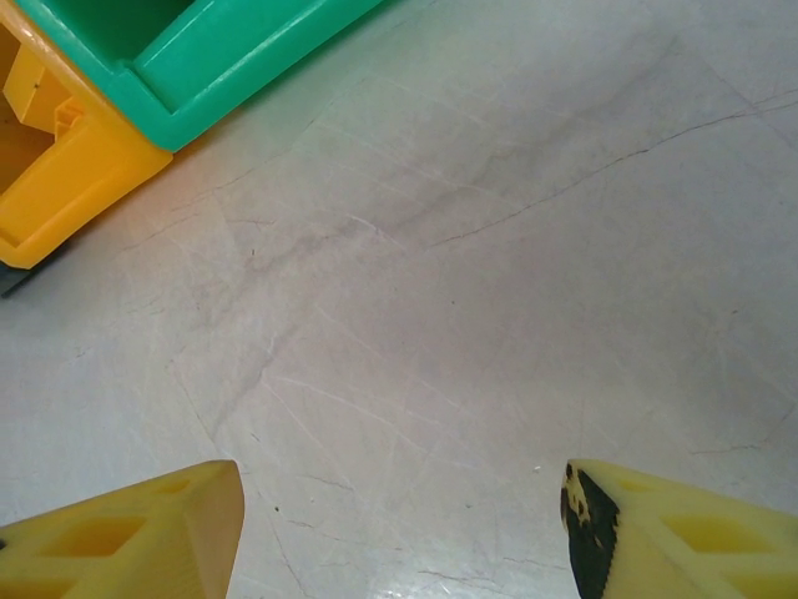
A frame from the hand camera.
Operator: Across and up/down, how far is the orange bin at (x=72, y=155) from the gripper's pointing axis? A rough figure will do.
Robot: It's 12cm left and 4cm up in the gripper's frame.
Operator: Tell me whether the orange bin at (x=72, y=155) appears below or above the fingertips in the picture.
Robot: The orange bin at (x=72, y=155) appears above the fingertips in the picture.
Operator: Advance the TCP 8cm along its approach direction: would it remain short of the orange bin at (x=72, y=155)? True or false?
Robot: True.
